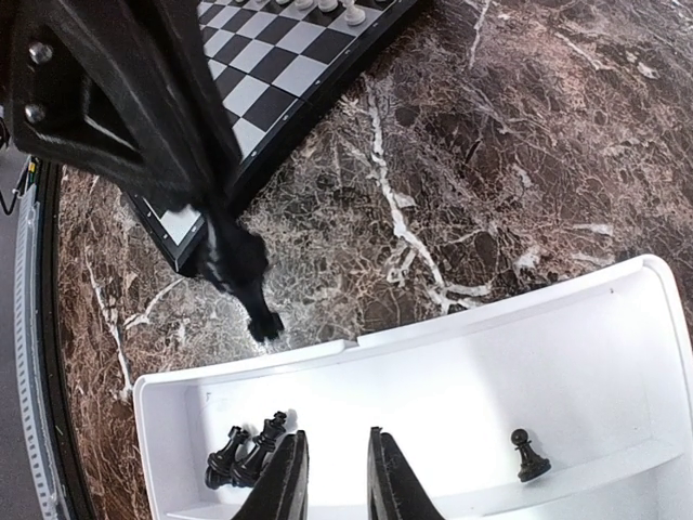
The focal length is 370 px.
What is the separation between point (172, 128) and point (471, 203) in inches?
6.12

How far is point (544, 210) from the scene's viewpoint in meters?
0.171

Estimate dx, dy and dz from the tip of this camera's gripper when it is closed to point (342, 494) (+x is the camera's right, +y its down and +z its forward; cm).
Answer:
(0.3, 6.8, 7.1)

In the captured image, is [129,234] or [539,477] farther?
[129,234]

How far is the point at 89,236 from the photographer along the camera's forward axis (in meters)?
0.313

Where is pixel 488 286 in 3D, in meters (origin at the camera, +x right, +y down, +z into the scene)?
(0.075, 0.013, 0.173)

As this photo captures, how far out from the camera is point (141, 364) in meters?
0.242

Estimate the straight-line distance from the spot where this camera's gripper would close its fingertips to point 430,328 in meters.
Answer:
0.062

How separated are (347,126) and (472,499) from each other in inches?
8.76

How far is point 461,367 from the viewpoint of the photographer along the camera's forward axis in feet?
0.536

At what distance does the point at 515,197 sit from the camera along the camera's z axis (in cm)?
17.9

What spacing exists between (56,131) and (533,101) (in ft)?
0.772

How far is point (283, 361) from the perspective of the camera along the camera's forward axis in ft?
0.518

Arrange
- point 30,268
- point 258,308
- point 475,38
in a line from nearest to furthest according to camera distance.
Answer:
point 258,308 < point 475,38 < point 30,268

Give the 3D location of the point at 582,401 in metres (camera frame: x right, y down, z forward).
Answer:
(0.113, 0.065, 0.137)

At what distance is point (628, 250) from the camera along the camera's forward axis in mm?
149

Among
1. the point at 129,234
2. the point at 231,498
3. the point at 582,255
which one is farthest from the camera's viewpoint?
the point at 129,234

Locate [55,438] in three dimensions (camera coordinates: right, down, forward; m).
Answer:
(-0.278, 0.175, 0.265)

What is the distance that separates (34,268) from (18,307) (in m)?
0.058

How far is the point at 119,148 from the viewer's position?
87 mm

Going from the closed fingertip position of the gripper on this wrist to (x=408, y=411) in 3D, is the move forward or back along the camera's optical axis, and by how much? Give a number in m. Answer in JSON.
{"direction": "forward", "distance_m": 0.073}

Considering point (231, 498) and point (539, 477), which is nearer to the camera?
point (539, 477)

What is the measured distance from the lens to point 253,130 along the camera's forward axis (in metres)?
0.238

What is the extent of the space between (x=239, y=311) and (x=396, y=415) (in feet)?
0.368

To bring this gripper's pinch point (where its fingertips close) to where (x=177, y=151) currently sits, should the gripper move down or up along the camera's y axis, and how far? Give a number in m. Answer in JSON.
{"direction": "up", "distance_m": 0.078}

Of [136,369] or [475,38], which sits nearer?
[475,38]

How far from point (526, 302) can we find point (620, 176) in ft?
0.359
